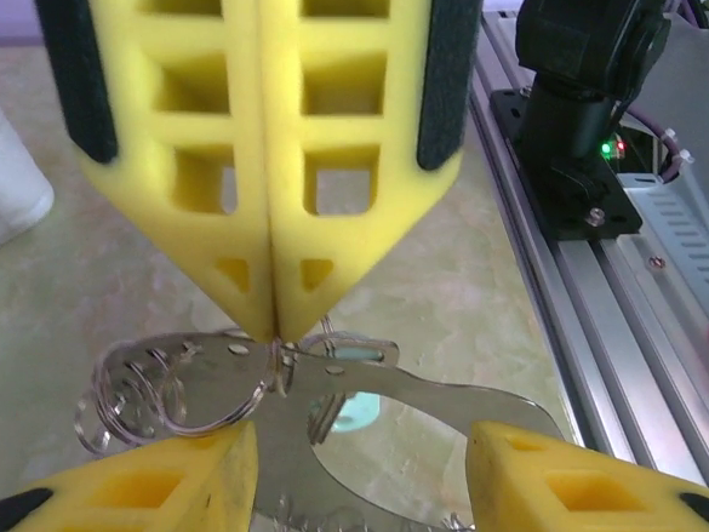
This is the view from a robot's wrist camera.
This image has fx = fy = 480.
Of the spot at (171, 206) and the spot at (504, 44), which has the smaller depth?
The spot at (171, 206).
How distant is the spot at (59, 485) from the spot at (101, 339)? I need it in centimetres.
About 25.3 cm.
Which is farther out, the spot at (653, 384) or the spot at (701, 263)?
The spot at (701, 263).
